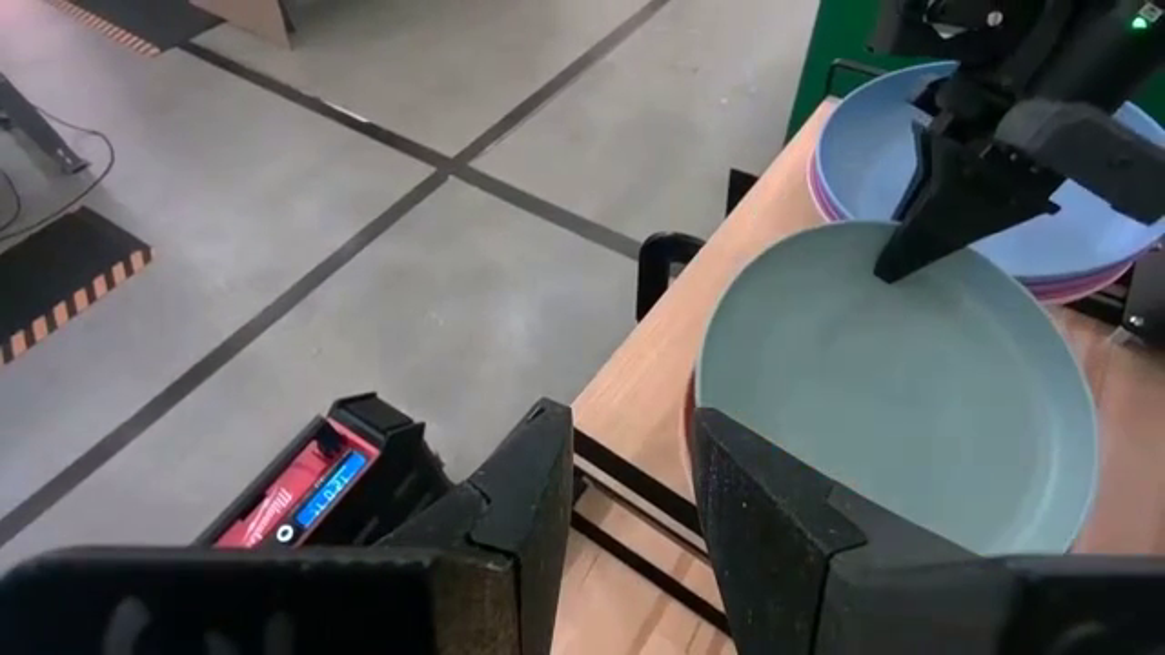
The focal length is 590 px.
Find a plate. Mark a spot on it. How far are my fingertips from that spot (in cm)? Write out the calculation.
Where the fingertips would meet: at (641, 435), depth ~ 11.0 cm
Plate: at (907, 381), depth ~ 31.4 cm
Forward = object depth - fingertip depth = 31.4 - 11.0 = 20.4 cm
Right of the fingertips ~ 16.2 cm
Down from the fingertips ~ 0.7 cm
Distance = sqrt(forward**2 + right**2 + down**2) = sqrt(20.4**2 + 16.2**2 + 0.7**2) = 26.1 cm
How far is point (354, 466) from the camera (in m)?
0.98
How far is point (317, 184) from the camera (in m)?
2.06
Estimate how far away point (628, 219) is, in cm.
186.0
